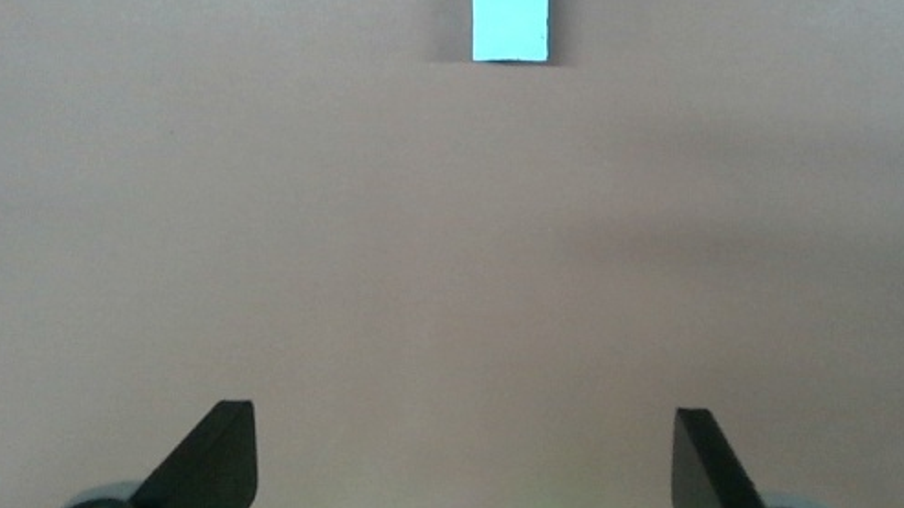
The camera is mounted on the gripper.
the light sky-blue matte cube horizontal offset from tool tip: right by 1.0 cm
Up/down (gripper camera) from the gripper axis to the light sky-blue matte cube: up
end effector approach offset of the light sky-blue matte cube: 41.1 cm
